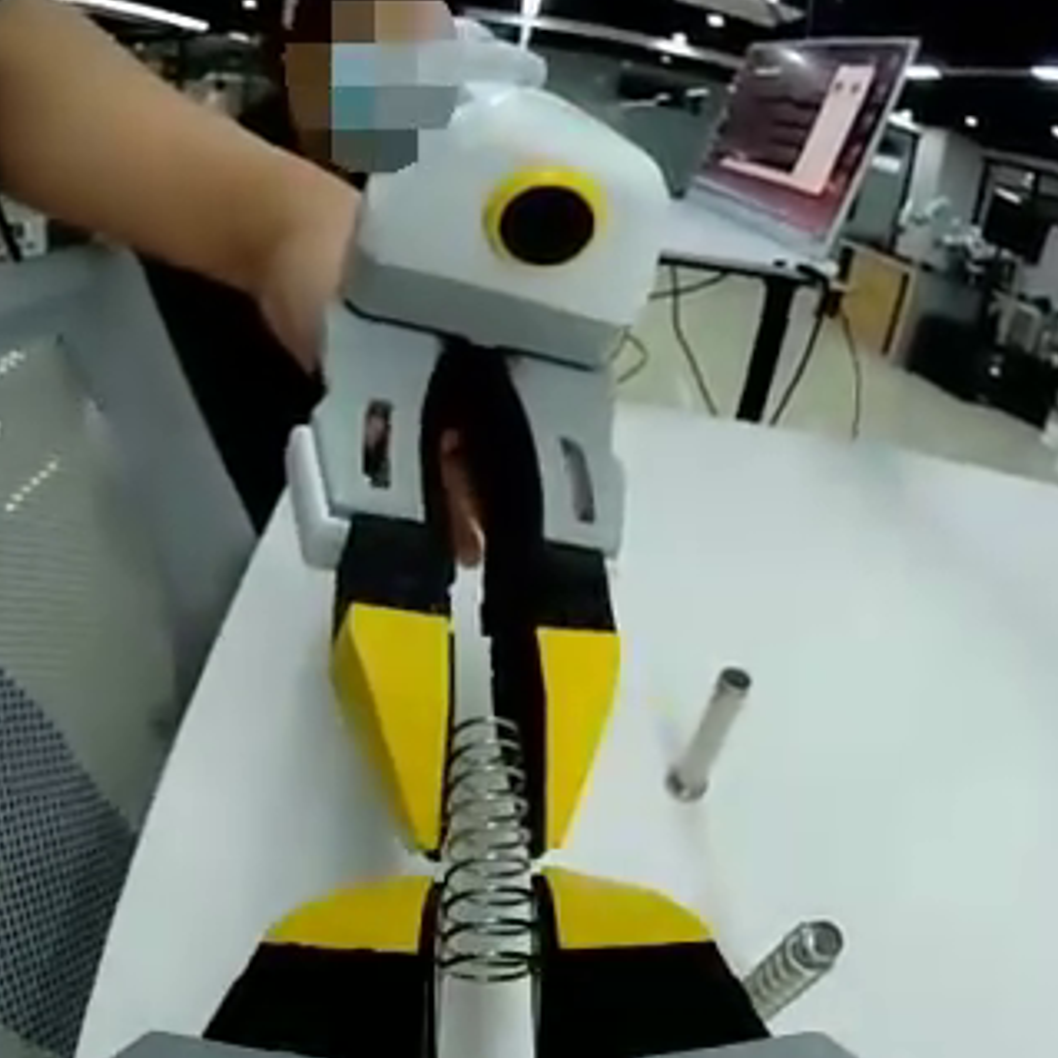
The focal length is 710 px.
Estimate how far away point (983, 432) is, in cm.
326.0
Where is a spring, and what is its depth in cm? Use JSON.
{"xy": [489, 900], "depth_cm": 11.6}
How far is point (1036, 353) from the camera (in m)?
3.418
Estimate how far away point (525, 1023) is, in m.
0.172
